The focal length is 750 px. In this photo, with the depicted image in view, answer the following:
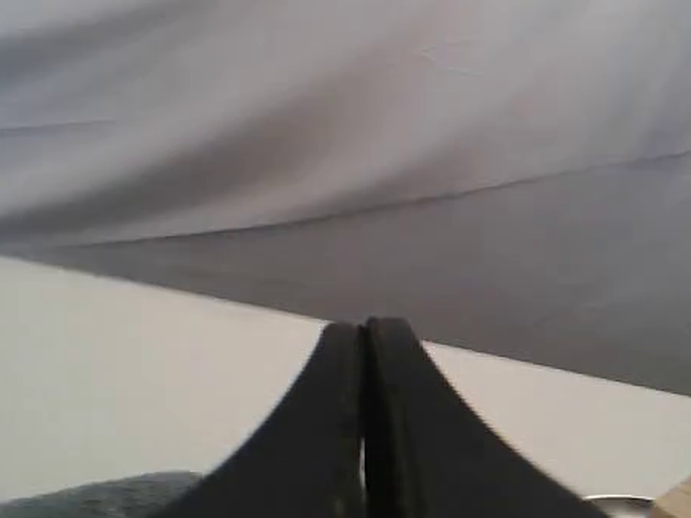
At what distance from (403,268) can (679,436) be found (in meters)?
0.565

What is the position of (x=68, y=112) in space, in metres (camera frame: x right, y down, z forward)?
(-0.394, -0.208, 1.072)

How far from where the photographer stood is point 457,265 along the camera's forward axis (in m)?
1.178

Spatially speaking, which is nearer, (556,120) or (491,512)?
(491,512)

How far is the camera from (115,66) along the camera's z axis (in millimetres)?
1045

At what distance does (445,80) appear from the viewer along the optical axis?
3.475 ft

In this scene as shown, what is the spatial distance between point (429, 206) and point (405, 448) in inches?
42.13

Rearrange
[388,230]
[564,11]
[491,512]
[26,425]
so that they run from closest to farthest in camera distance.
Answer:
[491,512] → [26,425] → [564,11] → [388,230]

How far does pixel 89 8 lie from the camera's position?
3.326 feet

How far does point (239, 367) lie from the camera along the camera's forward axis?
2.061ft

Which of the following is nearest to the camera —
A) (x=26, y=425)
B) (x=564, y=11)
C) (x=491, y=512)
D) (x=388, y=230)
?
(x=491, y=512)

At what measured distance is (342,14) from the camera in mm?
1020

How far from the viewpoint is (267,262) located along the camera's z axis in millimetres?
1174

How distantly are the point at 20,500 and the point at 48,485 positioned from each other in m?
0.140

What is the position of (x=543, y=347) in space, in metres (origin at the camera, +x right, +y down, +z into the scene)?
(0.319, 0.141, 1.226)

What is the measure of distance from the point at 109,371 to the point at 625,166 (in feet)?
2.714

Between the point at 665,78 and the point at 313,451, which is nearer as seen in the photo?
the point at 313,451

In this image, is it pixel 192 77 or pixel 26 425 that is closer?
pixel 26 425

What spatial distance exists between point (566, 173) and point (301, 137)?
400mm

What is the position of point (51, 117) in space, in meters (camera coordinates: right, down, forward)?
(-0.418, -0.202, 1.074)

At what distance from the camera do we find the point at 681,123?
1084 mm

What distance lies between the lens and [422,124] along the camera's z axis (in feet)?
3.555

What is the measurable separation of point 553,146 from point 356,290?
37.4 centimetres
